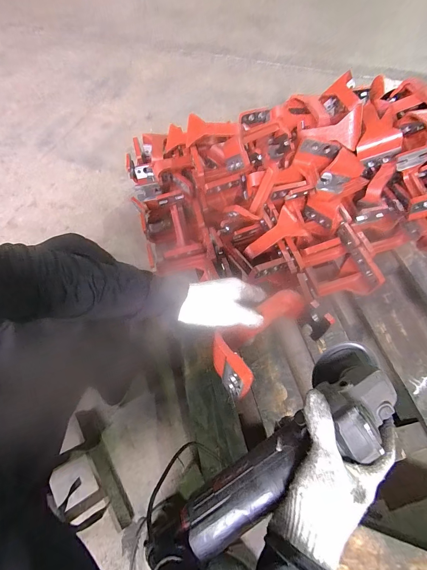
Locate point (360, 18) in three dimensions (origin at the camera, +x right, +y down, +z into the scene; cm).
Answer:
(77.3, -140.5, 146.0)

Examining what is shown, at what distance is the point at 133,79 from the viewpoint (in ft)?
4.734

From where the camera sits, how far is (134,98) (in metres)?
1.370

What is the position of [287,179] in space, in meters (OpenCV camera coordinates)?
(0.205, -0.292, 0.767)

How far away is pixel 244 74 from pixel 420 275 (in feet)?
4.223

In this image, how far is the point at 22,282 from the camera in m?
0.311

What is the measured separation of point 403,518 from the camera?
59.9 cm

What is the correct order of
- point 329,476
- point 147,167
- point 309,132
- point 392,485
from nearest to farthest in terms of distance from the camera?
1. point 329,476
2. point 392,485
3. point 309,132
4. point 147,167

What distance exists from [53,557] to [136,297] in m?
0.331

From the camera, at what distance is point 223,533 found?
0.892 ft

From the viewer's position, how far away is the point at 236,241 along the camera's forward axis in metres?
0.756

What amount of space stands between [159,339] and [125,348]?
0.094 metres

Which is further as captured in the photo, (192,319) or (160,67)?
(160,67)

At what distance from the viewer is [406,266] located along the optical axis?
0.748 metres

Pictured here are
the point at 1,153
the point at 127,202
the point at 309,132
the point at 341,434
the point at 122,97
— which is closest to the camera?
the point at 341,434

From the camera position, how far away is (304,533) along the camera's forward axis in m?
0.231

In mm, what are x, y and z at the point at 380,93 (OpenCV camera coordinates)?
(550, -628, 909)

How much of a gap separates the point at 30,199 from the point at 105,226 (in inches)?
12.51

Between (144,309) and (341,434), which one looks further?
(144,309)

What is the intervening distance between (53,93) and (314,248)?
1564 mm

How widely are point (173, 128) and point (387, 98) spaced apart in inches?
27.45

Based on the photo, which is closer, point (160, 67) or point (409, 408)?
point (409, 408)

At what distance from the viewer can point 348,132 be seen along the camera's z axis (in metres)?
0.723
